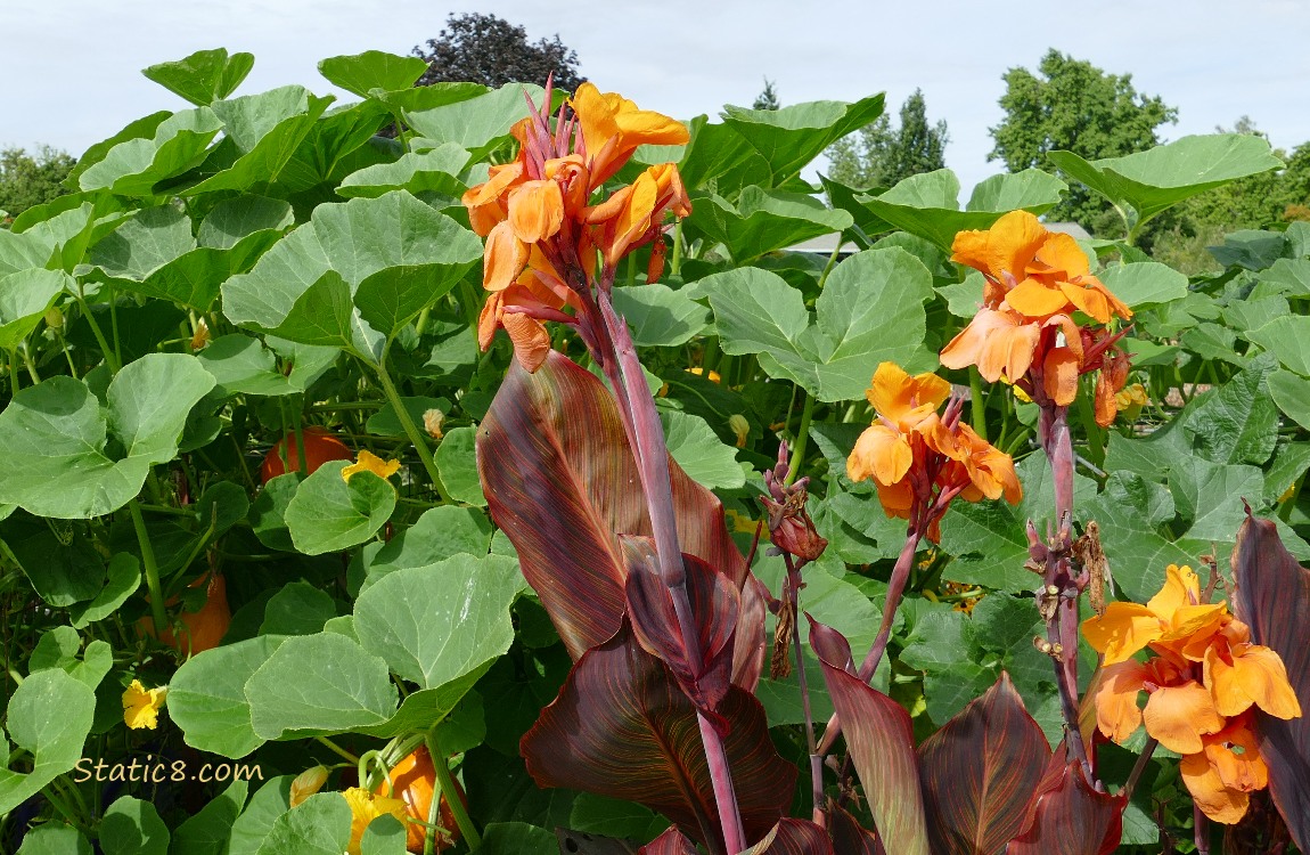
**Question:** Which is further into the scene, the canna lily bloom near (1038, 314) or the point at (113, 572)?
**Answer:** point at (113, 572)

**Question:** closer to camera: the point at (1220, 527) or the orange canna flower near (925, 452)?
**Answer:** orange canna flower near (925, 452)

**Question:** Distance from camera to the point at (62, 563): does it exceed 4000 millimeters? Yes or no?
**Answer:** No

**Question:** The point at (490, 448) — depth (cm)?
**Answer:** 151.7

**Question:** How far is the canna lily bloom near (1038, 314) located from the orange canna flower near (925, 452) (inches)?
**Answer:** 6.2

